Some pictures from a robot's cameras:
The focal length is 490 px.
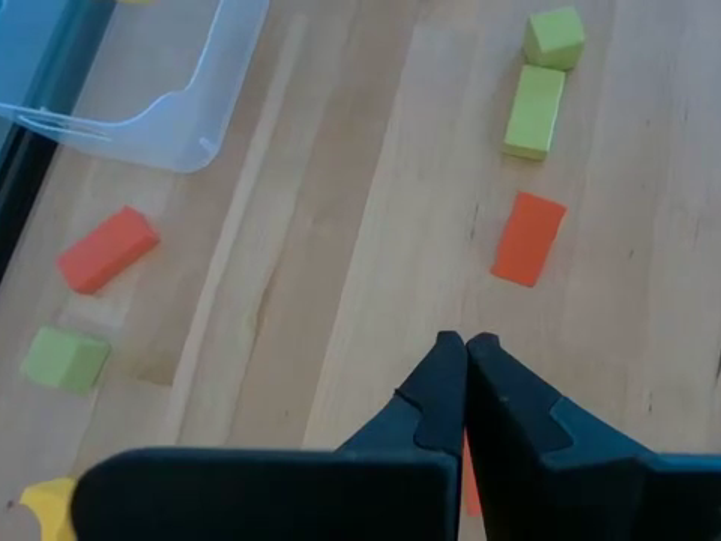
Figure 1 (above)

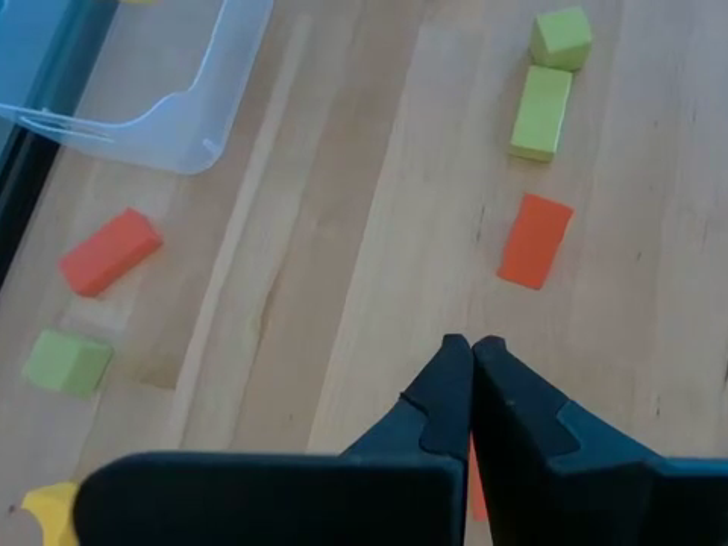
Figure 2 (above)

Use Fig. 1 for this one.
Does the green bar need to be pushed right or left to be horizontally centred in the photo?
left
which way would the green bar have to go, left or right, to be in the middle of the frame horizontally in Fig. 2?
left
